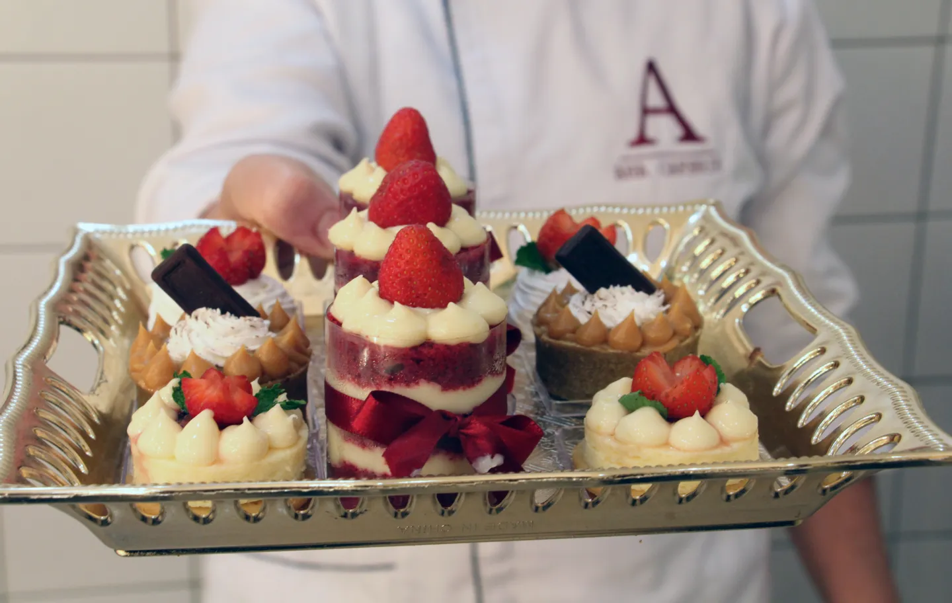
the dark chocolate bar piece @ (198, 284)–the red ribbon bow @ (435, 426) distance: 0.162 m
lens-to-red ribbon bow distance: 0.581 m
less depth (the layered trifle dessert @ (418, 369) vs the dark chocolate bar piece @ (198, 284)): the layered trifle dessert
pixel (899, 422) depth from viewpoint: 0.569 m
